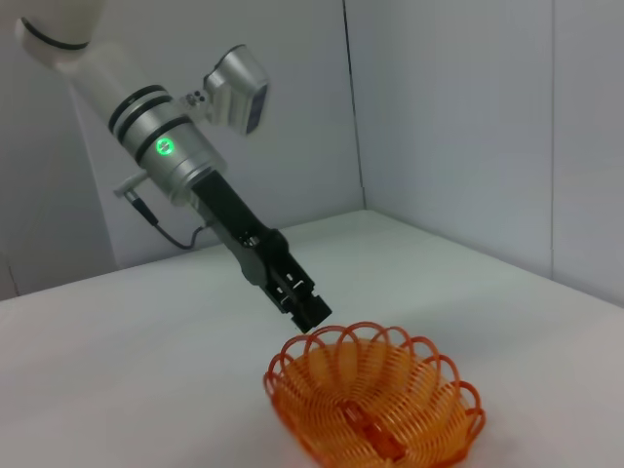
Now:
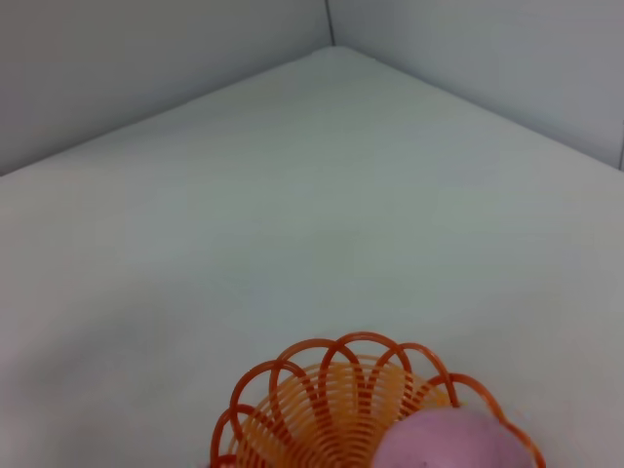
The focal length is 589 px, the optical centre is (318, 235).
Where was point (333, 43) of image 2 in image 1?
[365, 207]
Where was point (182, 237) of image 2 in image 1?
[248, 304]
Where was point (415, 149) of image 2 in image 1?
[413, 265]
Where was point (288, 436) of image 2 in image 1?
[312, 382]
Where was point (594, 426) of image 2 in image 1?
[500, 389]
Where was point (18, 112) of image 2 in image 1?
[138, 230]
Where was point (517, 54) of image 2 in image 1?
[482, 207]
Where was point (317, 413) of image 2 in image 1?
[331, 372]
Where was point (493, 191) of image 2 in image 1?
[462, 287]
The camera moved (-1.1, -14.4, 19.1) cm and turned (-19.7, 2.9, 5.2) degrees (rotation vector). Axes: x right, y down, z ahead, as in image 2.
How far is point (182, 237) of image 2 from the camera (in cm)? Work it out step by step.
Match in image 1: (248, 304)
Lens distortion: small
Without the rotation = (248, 304) rotated by (19.7, -2.9, -5.2) degrees = (213, 107)
Parallax in y = 107 − 237 = -130 px
Pixels from centre = 107 − 235 = -128 px
Depth = (focal length × move down − pixels from centre × move ahead) ÷ parallax = (589 × (-14.4) − (-128) × 19.1) ÷ (-130) = (-8481.6 − (-2444.8)) ÷ (-130) = -6036.8 ÷ (-130) = 46.4 cm
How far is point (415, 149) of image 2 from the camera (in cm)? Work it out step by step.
Match in image 1: (413, 265)
Lens distortion: small
Without the rotation = (413, 265) rotated by (19.7, -2.9, -5.2) degrees = (379, 50)
Parallax in y = 50 − 149 = -99 px
Pixels from centre = 50 − 235 = -185 px
Depth = (focal length × move down − pixels from centre × move ahead) ÷ parallax = (589 × (-14.4) − (-185) × 19.1) ÷ (-99) = (-8481.6 − (-3533.5)) ÷ (-99) = -4948.1 ÷ (-99) = 50.0 cm
